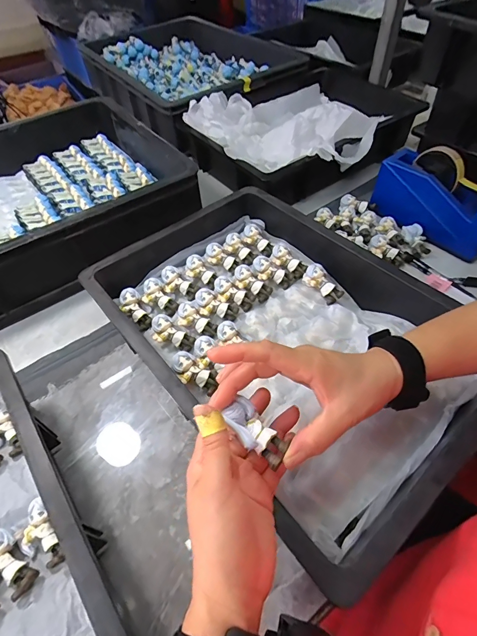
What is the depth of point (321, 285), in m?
0.484
